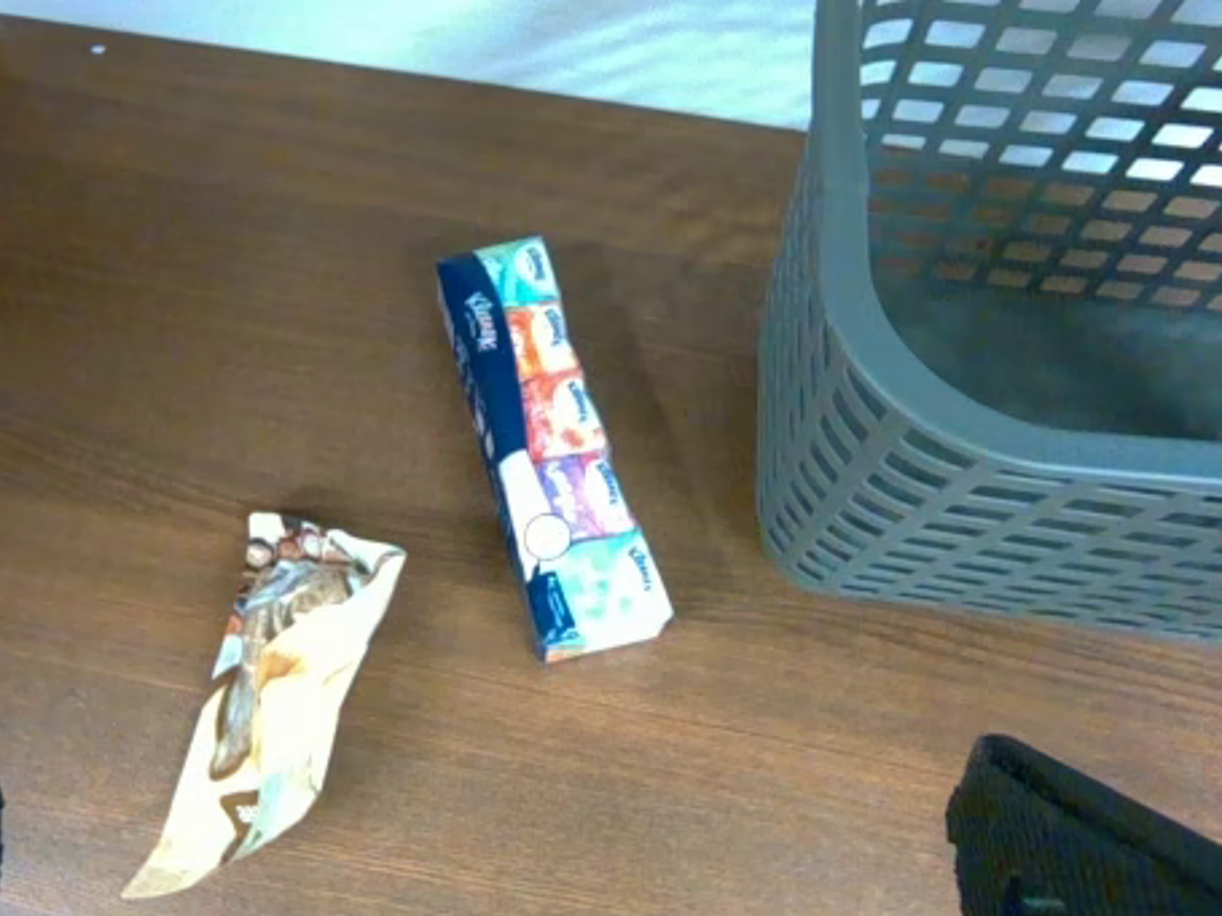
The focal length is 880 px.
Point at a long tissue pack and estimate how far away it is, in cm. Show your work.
Pixel: (557, 441)
Endpoints: (487, 465), (606, 432)
Size in the image = √((606 - 487)² + (465 - 432)²) = 123 px
Physical size ≈ 7.2 cm
Depth = focal length × physical size / size in the image = 880 × 7.2 / 123 = 51.5 cm
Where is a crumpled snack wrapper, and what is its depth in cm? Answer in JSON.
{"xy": [275, 702], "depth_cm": 44.1}
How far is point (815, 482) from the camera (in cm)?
40.0
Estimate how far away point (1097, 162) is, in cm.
49.7
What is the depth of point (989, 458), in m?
0.271
